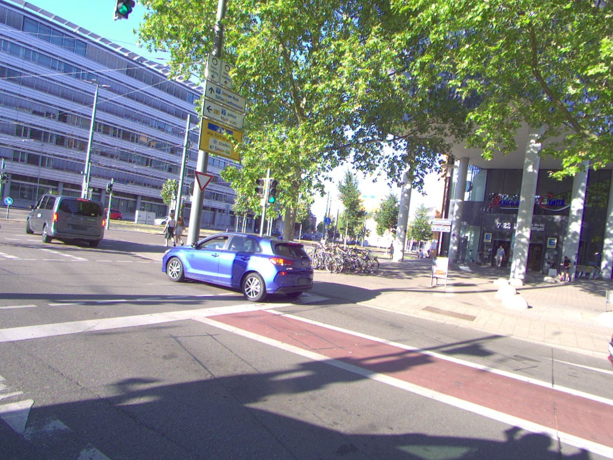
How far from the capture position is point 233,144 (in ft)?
51.4

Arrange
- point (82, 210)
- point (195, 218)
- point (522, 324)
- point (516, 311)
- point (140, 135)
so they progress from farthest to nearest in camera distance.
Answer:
point (195, 218), point (140, 135), point (82, 210), point (516, 311), point (522, 324)

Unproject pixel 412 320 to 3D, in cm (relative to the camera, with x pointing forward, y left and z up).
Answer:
(860, -245, -200)

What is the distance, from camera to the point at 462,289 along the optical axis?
54.4 ft

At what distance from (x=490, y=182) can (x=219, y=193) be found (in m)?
55.5

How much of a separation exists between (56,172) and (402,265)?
2027 inches

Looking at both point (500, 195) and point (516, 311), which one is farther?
point (500, 195)

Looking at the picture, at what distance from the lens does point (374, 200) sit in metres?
49.1

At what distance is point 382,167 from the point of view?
17.7m

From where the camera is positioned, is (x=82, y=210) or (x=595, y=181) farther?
(x=595, y=181)

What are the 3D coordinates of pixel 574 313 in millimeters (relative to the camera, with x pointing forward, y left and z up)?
(12120, -8782, -2641)

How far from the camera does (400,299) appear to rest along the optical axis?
10697mm

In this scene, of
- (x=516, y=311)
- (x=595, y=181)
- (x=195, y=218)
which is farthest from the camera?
(x=195, y=218)

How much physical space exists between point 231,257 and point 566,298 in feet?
55.4

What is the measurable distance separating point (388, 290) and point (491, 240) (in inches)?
1033

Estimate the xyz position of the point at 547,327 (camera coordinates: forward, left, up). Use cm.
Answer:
(893, -581, -227)

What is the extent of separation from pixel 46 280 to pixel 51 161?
56.3 metres

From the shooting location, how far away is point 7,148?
50331 mm

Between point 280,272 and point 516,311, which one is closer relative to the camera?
point 280,272

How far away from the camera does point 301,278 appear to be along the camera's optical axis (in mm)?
8517

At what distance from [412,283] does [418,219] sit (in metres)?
38.5

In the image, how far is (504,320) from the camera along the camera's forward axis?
932 centimetres

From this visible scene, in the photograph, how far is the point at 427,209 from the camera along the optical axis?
5316 cm
